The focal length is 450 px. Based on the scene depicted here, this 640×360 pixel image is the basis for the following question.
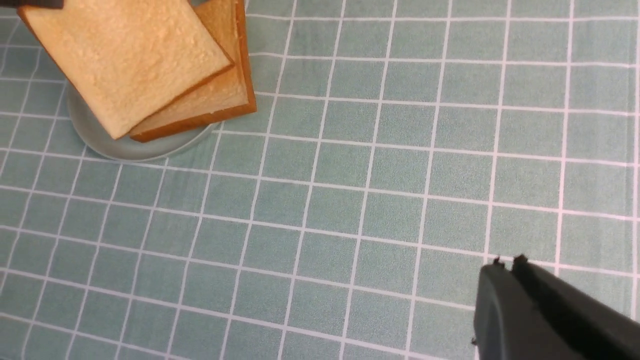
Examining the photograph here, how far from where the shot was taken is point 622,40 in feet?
1.232

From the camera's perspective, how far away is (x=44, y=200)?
493mm

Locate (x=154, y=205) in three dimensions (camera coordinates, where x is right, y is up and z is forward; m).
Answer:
(-0.175, -0.017, 0.456)

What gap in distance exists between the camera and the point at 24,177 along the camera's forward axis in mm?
509

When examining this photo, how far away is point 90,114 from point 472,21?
0.397 meters

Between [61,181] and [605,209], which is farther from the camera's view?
[61,181]

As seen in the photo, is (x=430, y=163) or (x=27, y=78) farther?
(x=27, y=78)

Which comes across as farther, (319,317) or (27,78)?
(27,78)

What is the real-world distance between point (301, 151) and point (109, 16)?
0.647ft

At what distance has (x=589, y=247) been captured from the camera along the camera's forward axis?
34.0 cm

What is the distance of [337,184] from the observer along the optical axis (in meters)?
0.409

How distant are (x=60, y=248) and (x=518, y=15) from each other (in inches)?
19.68

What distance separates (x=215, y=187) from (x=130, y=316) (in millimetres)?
143

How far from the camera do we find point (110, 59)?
39.2 cm

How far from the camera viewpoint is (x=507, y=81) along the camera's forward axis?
1.288ft

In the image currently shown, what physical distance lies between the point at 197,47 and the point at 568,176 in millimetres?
332

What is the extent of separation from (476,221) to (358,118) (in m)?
0.141

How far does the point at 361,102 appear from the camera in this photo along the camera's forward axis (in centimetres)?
42.6

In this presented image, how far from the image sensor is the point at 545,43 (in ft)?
1.289

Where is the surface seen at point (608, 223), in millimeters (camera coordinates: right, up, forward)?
(209, -27, 341)

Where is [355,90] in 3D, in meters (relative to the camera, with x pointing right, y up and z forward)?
(0.024, 0.093, 0.432)
